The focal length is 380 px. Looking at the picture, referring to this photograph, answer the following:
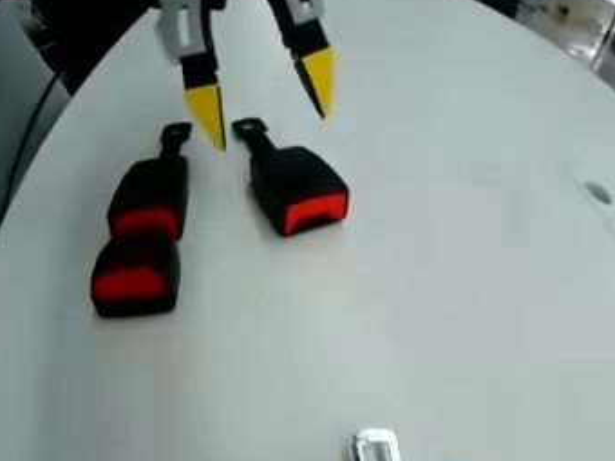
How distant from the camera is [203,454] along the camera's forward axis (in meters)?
0.158

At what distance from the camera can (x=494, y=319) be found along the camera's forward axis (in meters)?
0.223

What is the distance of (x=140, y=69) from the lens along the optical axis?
47.6cm

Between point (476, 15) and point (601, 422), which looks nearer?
point (601, 422)

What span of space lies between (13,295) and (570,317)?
0.408m

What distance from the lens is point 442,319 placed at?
8.68 inches

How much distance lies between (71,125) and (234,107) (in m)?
0.194

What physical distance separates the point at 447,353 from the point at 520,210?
6.84 inches

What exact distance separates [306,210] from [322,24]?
1.788 ft

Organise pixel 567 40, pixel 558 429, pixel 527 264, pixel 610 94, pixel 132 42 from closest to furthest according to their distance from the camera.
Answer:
pixel 558 429
pixel 527 264
pixel 132 42
pixel 610 94
pixel 567 40

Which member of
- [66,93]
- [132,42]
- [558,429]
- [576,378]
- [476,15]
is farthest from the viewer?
[476,15]

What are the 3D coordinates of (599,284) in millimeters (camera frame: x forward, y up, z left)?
(254, -33, -246)

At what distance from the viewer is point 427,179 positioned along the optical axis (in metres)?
0.317

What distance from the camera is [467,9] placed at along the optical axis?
41.27 inches

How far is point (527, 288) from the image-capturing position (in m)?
0.243

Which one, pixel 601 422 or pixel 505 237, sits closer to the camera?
pixel 601 422

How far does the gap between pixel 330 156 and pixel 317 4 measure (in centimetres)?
14.4

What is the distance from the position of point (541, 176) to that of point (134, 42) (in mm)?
659

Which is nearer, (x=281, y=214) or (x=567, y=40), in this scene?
(x=281, y=214)

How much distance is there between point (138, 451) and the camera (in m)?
0.156

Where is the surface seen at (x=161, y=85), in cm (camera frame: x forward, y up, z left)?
(42.9, 18.6, 17.9)

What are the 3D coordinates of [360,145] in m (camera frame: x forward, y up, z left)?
(0.344, 0.079, -0.047)

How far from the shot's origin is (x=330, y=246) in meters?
0.255
